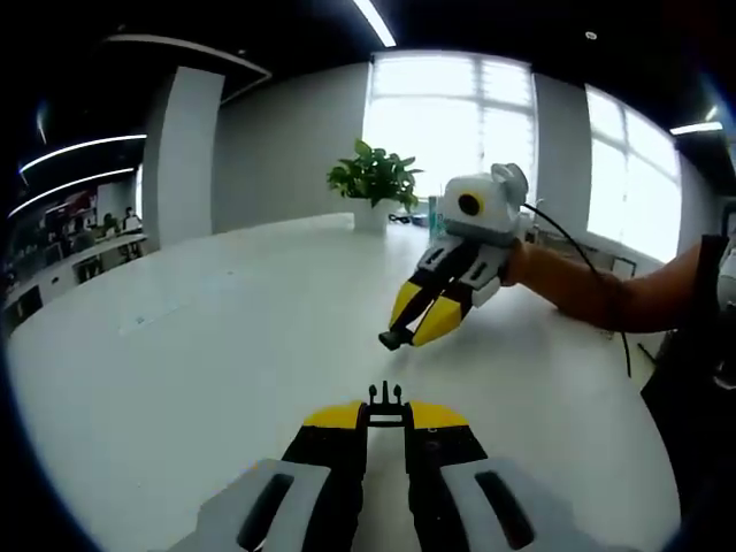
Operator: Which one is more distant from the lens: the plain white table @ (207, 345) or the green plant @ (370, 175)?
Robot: the green plant
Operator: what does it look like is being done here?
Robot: two grippers seem to be bringing the black halves of a buckle together.
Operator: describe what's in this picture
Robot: a wide-angle view of an office shows a gripper holding a black pronged clip over a white table, with another hand-held gripper, a potted plant and bright windows beyond.
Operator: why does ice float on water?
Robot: ice is less dense than liquid water, because water expands as it freezes.
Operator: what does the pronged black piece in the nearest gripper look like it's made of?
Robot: it looks like it's made of plastic.
